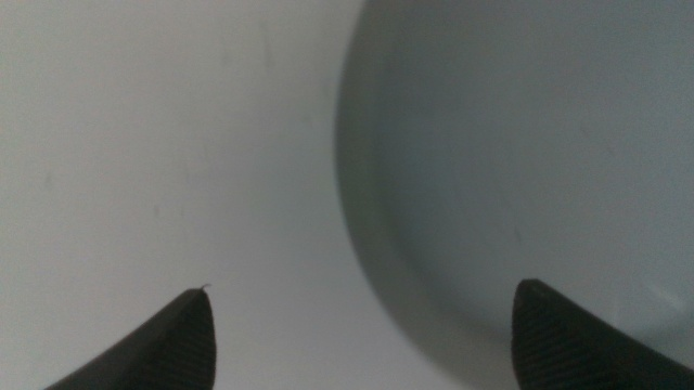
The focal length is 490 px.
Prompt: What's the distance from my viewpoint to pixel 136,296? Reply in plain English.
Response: The picture puts pixel 136,296 at a depth of 18cm.

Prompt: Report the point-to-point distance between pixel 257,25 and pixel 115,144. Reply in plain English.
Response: The distance separating pixel 257,25 and pixel 115,144 is roughly 6cm.

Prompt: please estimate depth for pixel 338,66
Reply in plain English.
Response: In camera coordinates, pixel 338,66 has a depth of 17cm.

